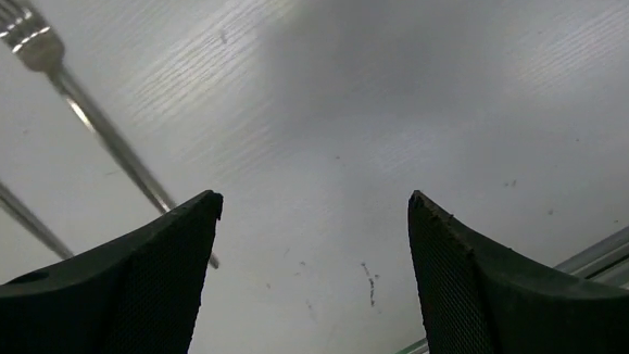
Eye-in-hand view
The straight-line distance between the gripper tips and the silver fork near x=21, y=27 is two hundred fifteen millimetres.
